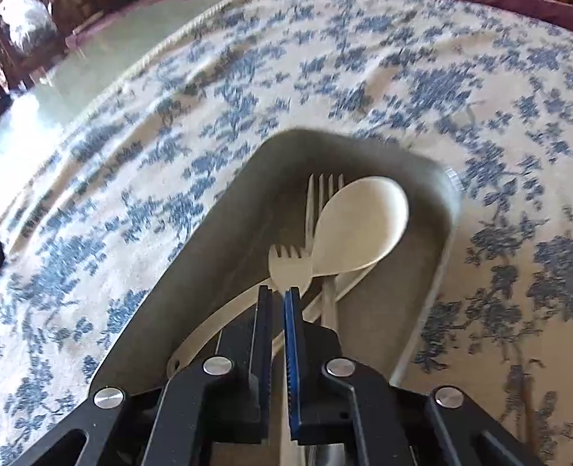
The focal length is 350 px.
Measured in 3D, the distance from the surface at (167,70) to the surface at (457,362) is 47 centimeters.
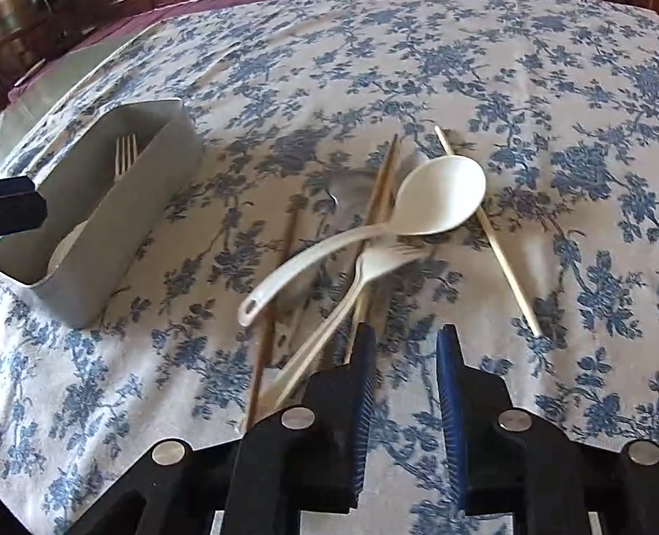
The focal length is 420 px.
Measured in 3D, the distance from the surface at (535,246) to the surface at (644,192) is 11 centimeters.
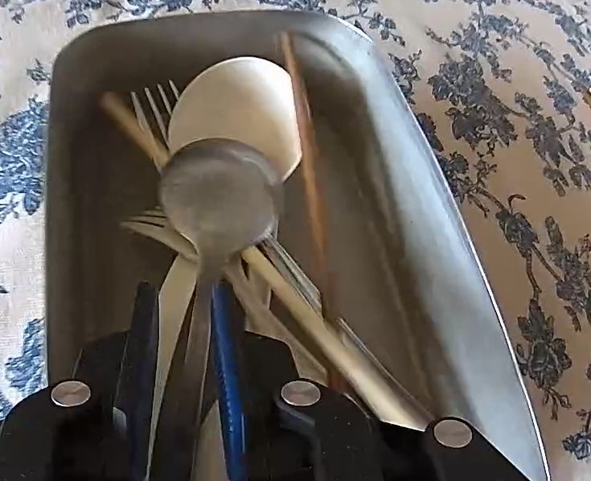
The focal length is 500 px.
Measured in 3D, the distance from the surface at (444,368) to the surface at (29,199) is 17 centimeters.
